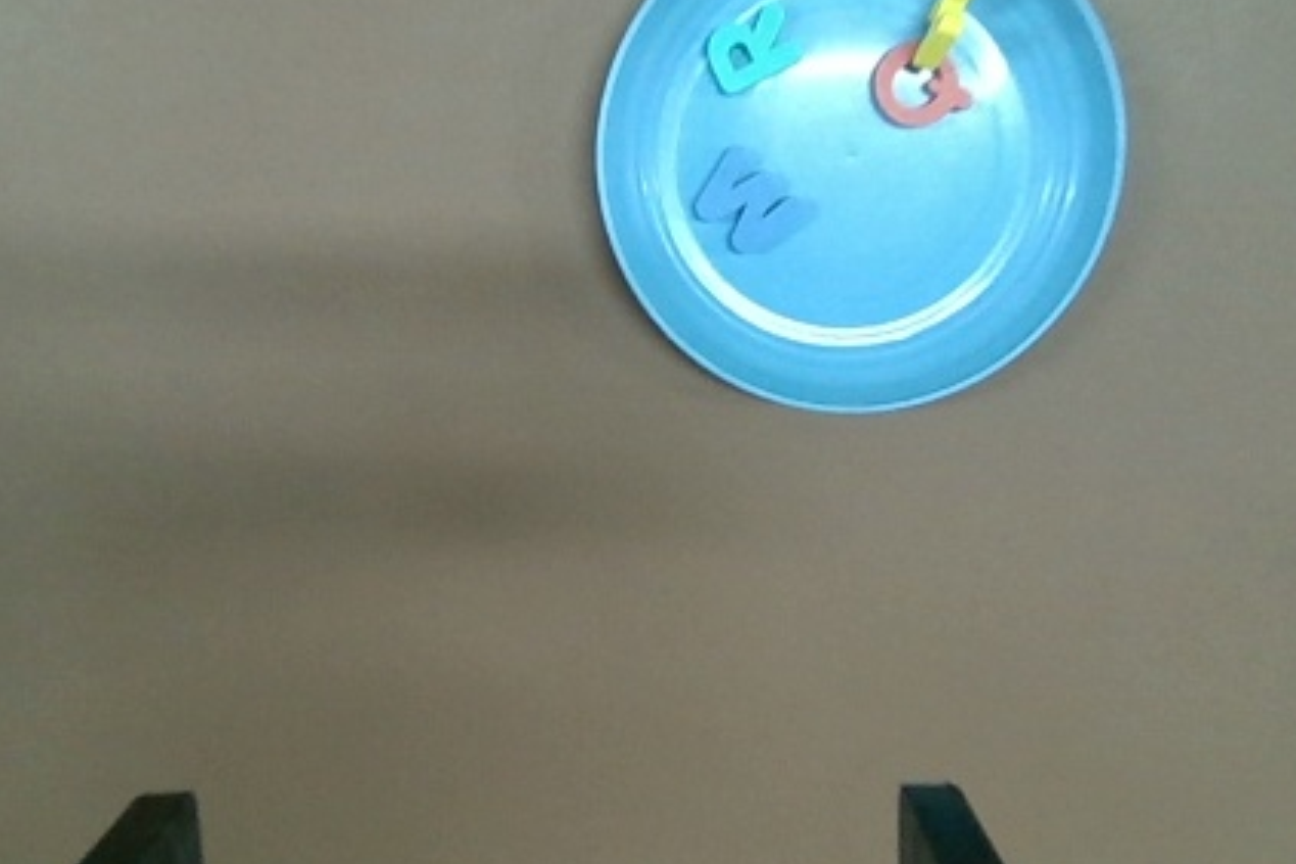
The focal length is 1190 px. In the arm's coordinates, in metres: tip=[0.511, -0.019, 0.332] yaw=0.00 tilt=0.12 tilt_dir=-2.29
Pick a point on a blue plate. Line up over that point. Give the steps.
Blue plate: pixel (853, 261)
Going straight down, the gripper lands at: (658, 354)
Gap right in the image ≈ 0.078 m
Gap up in the image ≈ 0.039 m
Image right, in the arm's axes = (cos(yaw), sin(yaw)) = (cos(0.00), sin(0.00)) = (1.000, 0.000)
Image up, in the arm's axes = (-sin(yaw), cos(yaw)) = (0.000, 1.000)
Move = gap right × image right + gap up × image up = 0.078 × (1.000, 0.000) + 0.039 × (0.000, 1.000) = (0.078, 0.039) m
New position = tip + move = (0.511, -0.019) + (0.078, 0.039) = (0.589, 0.020) m
Distance to move = √(0.078² + 0.039²) = 0.087 m
Lined up to begin with (within 0.02 m)? 0.087 ≥ 0.02, so no
